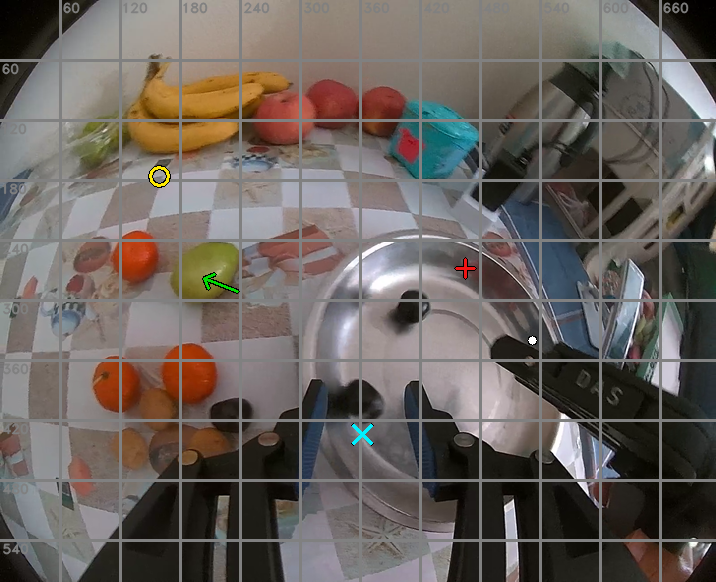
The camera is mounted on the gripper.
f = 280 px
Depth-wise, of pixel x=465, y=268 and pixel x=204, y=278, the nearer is pixel x=204, y=278.
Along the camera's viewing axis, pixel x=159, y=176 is 0.208 metres out.
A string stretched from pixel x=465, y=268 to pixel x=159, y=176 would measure 0.336 metres.
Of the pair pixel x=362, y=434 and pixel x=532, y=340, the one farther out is pixel x=532, y=340.
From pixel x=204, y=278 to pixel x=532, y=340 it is 0.287 metres.
